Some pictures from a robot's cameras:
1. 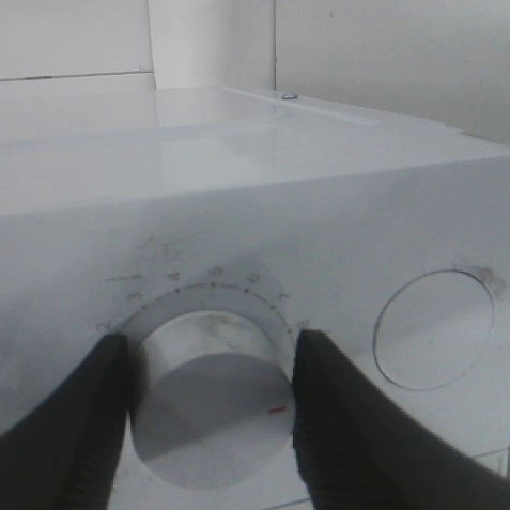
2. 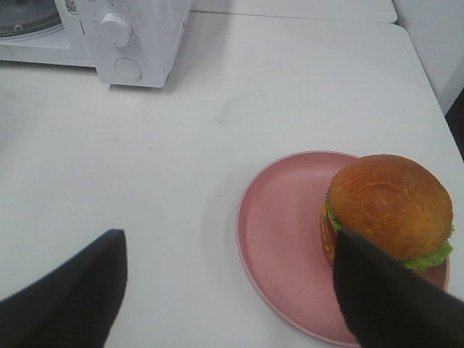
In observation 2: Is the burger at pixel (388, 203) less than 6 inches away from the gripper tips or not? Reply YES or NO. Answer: NO
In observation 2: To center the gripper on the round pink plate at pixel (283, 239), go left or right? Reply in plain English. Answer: With the gripper as reference, the round pink plate at pixel (283, 239) sits to the right.
